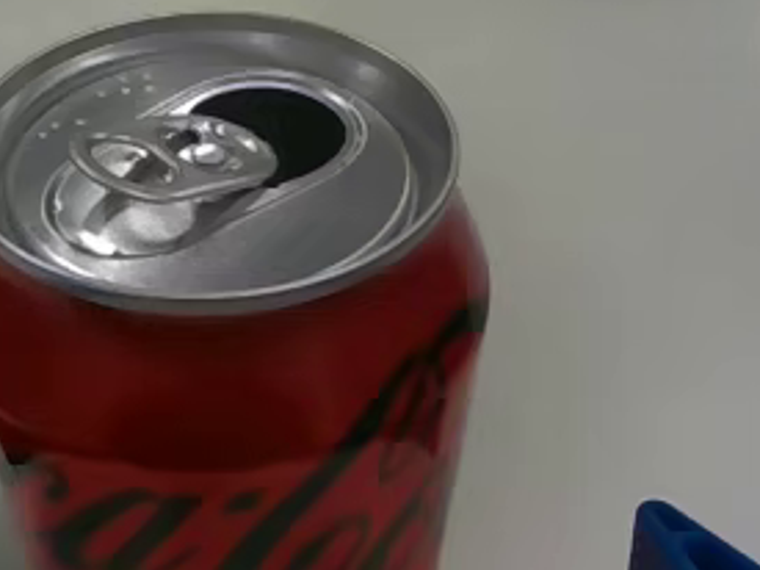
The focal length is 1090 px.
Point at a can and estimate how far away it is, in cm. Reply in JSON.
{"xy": [219, 430], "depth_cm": 10.6}
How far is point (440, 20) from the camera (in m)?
0.404
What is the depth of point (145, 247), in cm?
11.0
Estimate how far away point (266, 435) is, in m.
0.107
